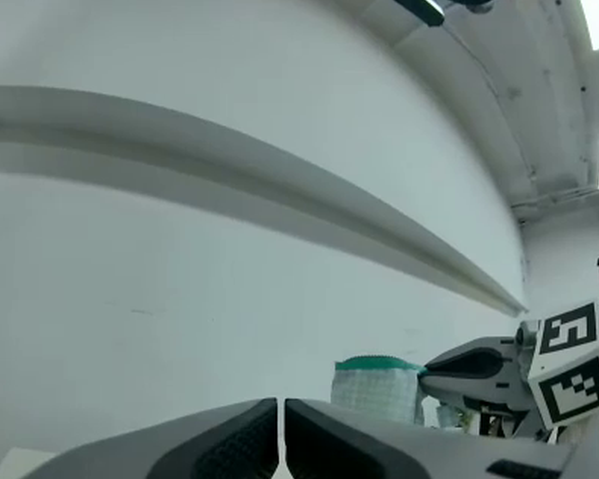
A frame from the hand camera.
Guess how far the pouch seen at column 373, row 390 is from the lens. -> 22cm
Which one's further back, the spot at column 84, row 334 or the spot at column 343, row 79? -> the spot at column 343, row 79
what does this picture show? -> a wide-angle view past dark gripper fingers shows another gripper with black and white square markers holding a whitish pouch with a green top edge, in front of a pale wall.
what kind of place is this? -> indoors, by a plain white wall
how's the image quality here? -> it's a bit soft and grainy, with strong wide-angle distortion.
From where the camera sits, does the spot at column 372, row 244 lie nearer than the spot at column 308, row 220? Return a boolean. -> false
